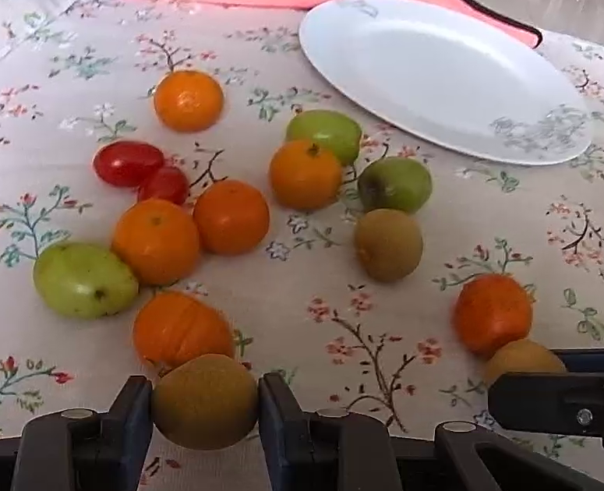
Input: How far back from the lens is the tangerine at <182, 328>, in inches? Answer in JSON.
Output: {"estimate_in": 6.9}
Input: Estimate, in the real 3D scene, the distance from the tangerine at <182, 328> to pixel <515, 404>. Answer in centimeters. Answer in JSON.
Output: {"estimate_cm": 10.8}
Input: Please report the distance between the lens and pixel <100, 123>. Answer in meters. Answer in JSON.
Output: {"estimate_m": 0.273}
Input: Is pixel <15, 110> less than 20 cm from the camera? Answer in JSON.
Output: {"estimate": false}
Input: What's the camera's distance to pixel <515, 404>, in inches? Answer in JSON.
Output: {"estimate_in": 6.7}
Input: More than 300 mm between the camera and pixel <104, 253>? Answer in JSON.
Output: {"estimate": false}
